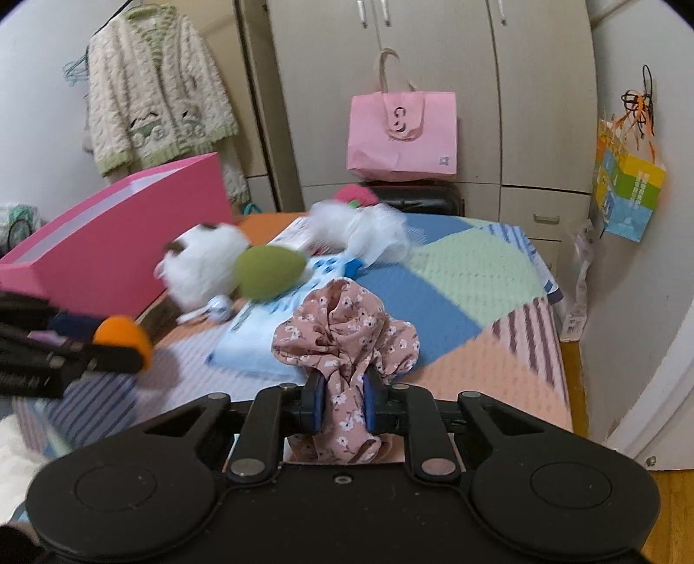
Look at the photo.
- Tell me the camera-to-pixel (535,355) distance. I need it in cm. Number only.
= 18
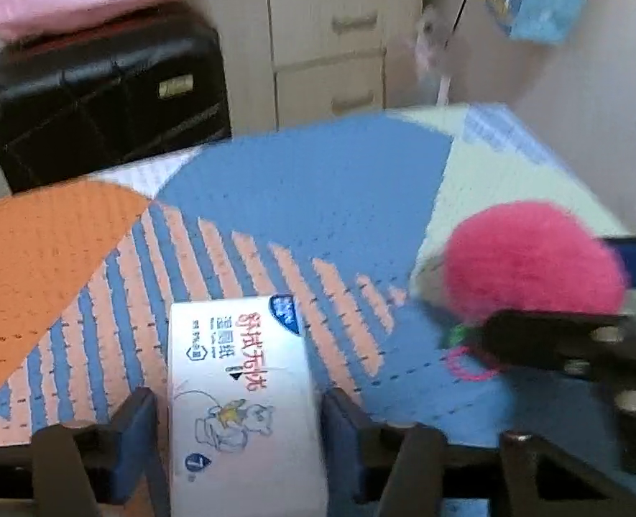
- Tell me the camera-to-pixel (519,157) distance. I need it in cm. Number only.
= 28
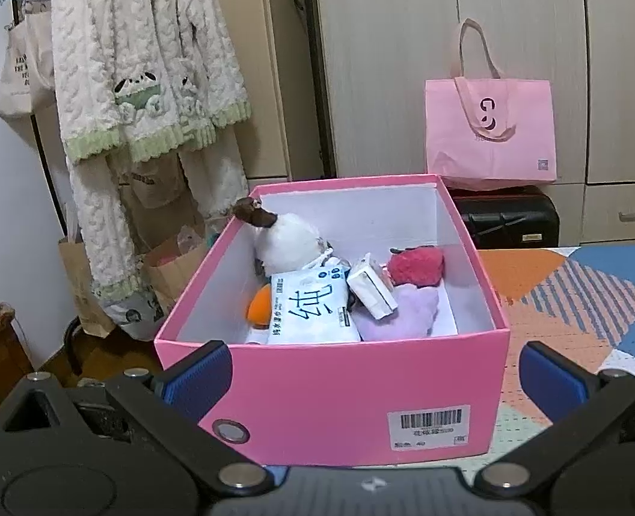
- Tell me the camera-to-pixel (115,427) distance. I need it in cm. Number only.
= 9
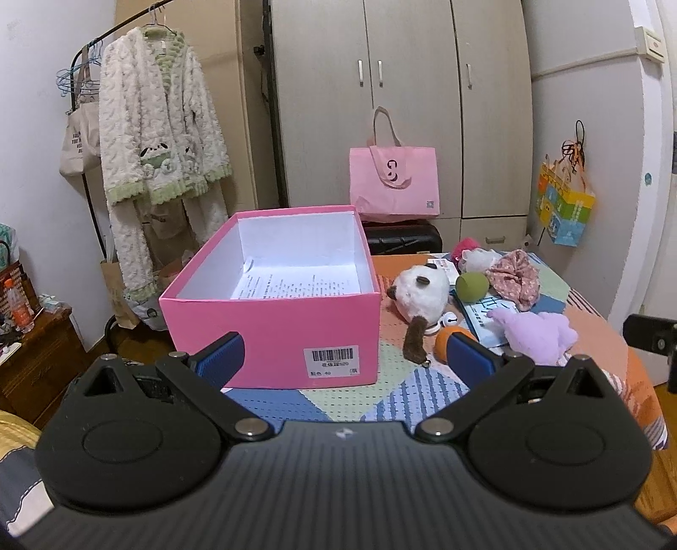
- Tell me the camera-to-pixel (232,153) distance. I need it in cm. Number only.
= 124
